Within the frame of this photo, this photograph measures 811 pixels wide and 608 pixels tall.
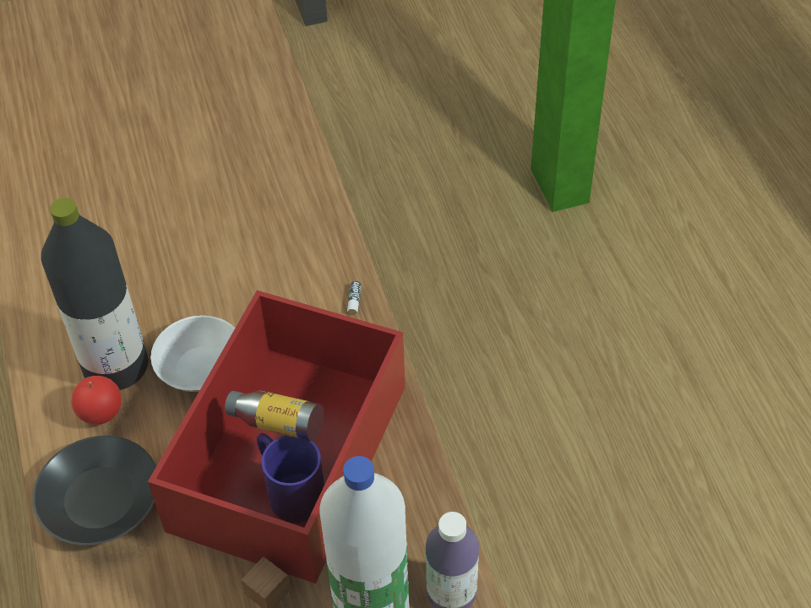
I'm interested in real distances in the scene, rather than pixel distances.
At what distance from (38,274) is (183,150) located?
303 mm

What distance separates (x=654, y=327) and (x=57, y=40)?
1318 millimetres

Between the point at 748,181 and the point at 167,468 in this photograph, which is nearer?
the point at 167,468

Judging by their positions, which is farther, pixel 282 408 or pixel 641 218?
pixel 641 218

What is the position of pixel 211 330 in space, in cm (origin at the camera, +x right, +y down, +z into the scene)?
(-26.1, 3.6, 177.1)

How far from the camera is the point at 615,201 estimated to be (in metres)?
2.954

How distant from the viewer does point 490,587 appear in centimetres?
155.2

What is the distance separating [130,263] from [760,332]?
4.630 ft

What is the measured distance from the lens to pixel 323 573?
156.7 cm

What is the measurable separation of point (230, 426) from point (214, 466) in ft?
0.200

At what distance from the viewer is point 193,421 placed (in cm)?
157.7

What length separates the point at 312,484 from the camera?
1.557 m

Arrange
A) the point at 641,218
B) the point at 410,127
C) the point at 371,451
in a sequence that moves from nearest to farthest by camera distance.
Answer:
1. the point at 371,451
2. the point at 641,218
3. the point at 410,127

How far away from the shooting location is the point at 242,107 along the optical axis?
206.8cm

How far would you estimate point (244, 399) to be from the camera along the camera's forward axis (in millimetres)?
1579

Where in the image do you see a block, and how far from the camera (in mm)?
[265, 583], 1518 mm

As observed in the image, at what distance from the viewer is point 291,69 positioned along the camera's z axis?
2120 millimetres

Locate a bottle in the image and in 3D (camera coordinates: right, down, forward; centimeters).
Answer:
(452,563), at (5.1, 28.4, 144.1)

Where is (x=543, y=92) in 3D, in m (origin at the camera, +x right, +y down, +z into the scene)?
(0.292, -0.447, 2.783)
